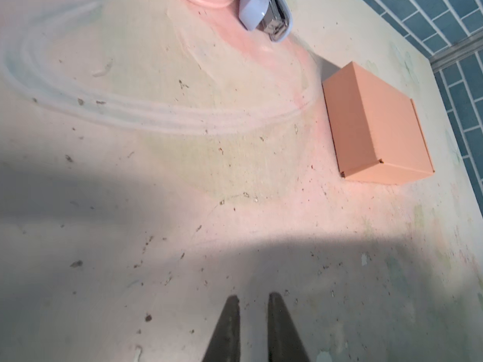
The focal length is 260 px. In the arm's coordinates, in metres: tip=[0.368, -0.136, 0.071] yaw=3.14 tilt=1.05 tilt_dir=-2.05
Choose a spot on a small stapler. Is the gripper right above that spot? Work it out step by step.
Small stapler: at (265, 8)
Spot straight below the gripper: (176, 298)
Offset right in the picture ≈ 0.042 m
Offset up in the picture ≈ 0.205 m
Picture right, in the arm's axes = (cos(yaw), sin(yaw)) = (cos(3.14), sin(3.14)) = (-1.000, 0.002)
Picture up, in the arm's axes = (-sin(yaw), cos(yaw)) = (-0.002, -1.000)
Move = offset right × picture right + offset up × picture up = 0.042 × (-1.000, 0.002) + 0.205 × (-0.002, -1.000) = (-0.042, -0.205) m
New position = tip + move = (0.368, -0.136) + (-0.042, -0.205) = (0.326, -0.341) m
Distance to move = √((-0.042)² + (-0.205)²) = 0.209 m
Lined up (within 0.02 m)? 0.209 ≥ 0.02, so no
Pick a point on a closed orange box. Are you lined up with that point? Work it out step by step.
Closed orange box: at (373, 127)
Spot straight below the gripper: (176, 298)
Offset right in the picture ≈ 0.169 m
Offset up in the picture ≈ 0.134 m
Picture right, in the arm's axes = (cos(yaw), sin(yaw)) = (cos(3.14), sin(3.14)) = (-1.000, 0.002)
Picture up, in the arm's axes = (-sin(yaw), cos(yaw)) = (-0.002, -1.000)
Move = offset right × picture right + offset up × picture up = 0.169 × (-1.000, 0.002) + 0.134 × (-0.002, -1.000) = (-0.169, -0.134) m
New position = tip + move = (0.368, -0.136) + (-0.169, -0.134) = (0.199, -0.270) m
Distance to move = √((-0.169)² + (-0.134)²) = 0.216 m
Lined up (within 0.02 m)? 0.216 ≥ 0.02, so no
